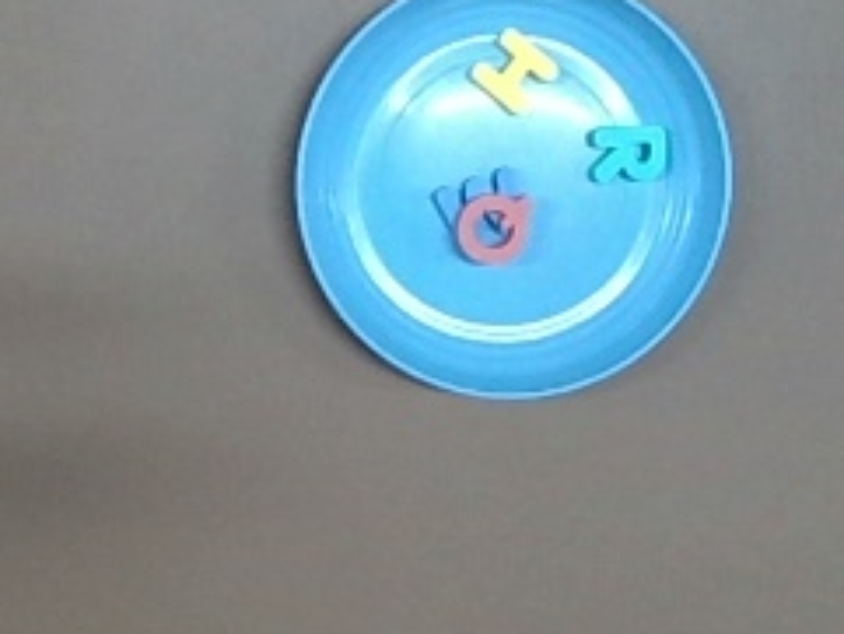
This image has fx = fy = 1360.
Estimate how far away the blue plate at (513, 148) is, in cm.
62.2
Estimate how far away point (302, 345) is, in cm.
64.7
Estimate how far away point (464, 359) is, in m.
0.631
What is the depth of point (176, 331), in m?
0.647
